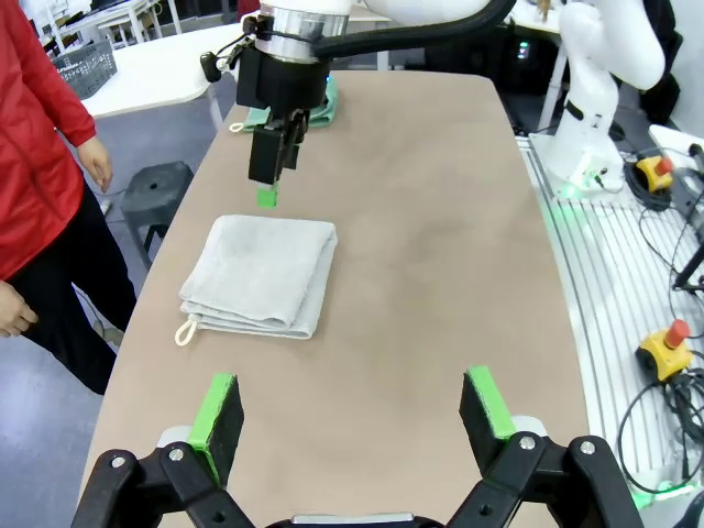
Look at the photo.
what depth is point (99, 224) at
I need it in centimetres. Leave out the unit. 88
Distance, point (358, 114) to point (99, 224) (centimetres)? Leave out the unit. 70
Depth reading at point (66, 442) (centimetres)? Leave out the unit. 121
